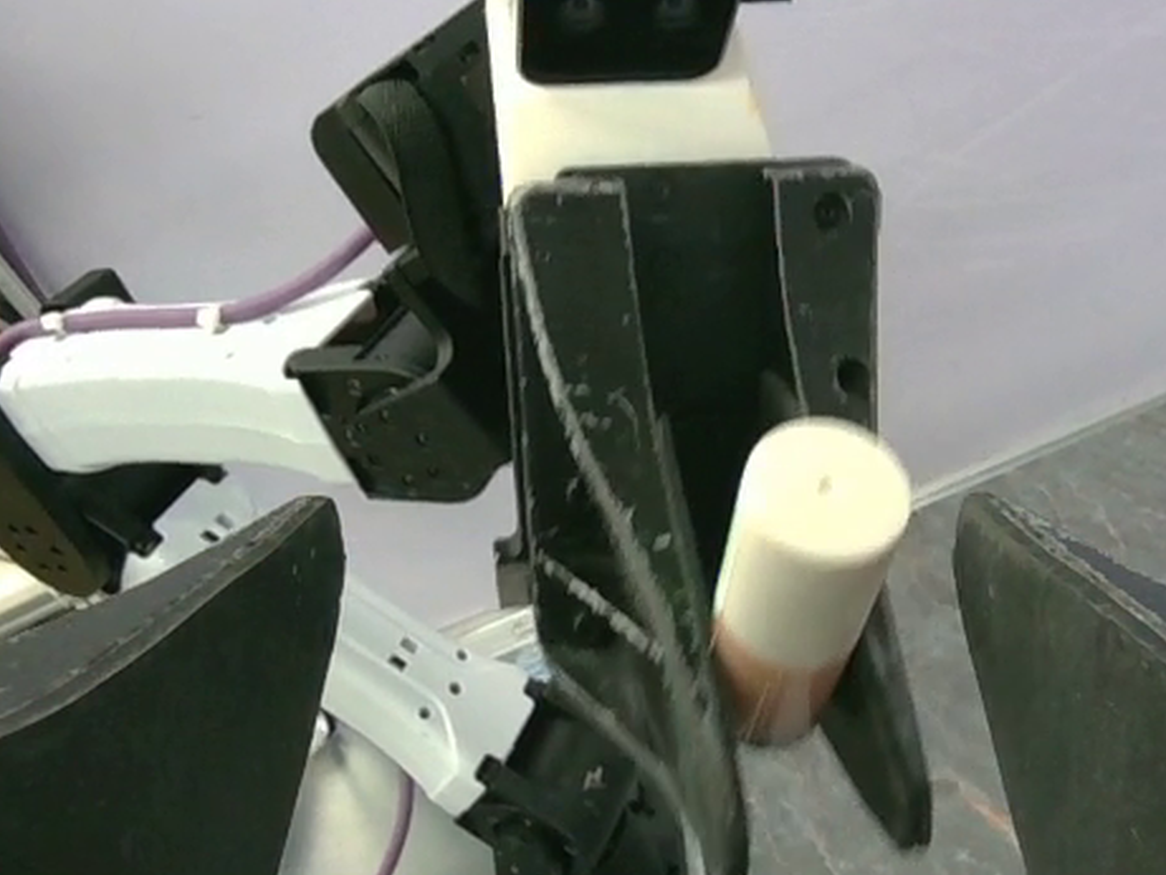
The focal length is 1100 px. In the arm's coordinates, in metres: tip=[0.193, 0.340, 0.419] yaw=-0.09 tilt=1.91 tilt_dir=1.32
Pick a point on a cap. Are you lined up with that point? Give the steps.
Cap: at (813, 527)
Spot straight below the gripper: (723, 648)
Offset right in the picture ≈ 0.021 m
Offset up in the picture ≈ -0.007 m (measured in the arm's xy plane; from this camera angle, the point appears above the landing spot)
Picture right, in the arm's axes = (cos(yaw), sin(yaw)) = (cos(-0.09), sin(-0.09)) = (0.996, -0.090)
Picture up, in the arm's axes = (-sin(yaw), cos(yaw)) = (0.090, 0.996)
Move = offset right · picture right + offset up · picture up = 0.021 · (0.996, -0.090) + (-0.007) · (0.090, 0.996) = (0.020, -0.009) m
New position = tip + move = (0.193, 0.340) + (0.020, -0.009) = (0.213, 0.331) m
Distance to move = √(0.020² + (-0.009)²) = 0.022 m
Lined up (within 0.02 m)? 0.022 ≥ 0.02, so no
